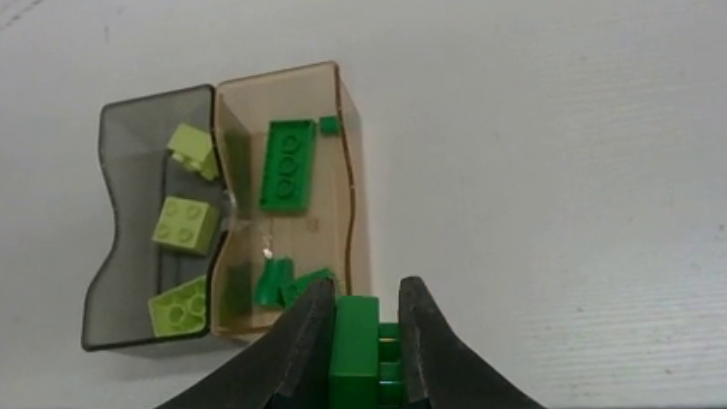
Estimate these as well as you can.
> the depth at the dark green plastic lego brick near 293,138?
Roughly 46.1 cm.
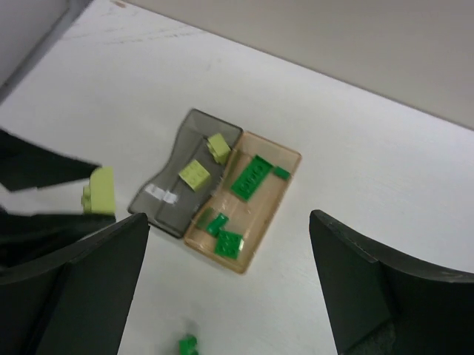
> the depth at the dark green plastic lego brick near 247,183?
Roughly 40.3 cm.
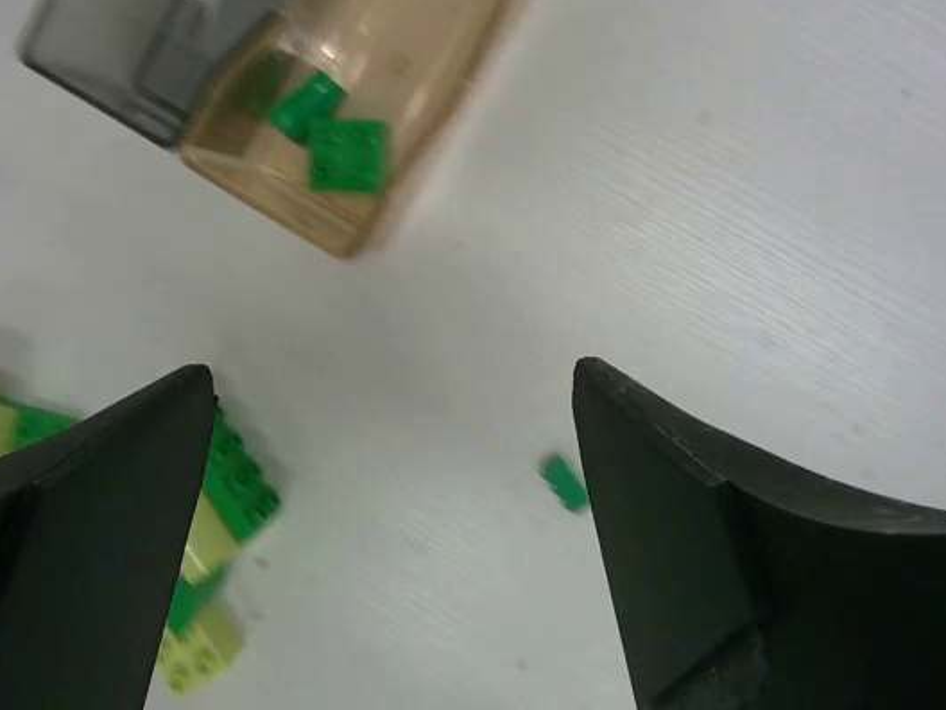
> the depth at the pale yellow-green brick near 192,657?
Roughly 32.3 cm.
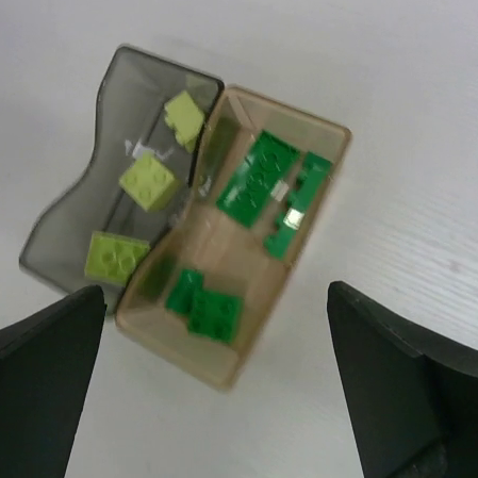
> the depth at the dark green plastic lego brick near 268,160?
Roughly 29.1 cm.
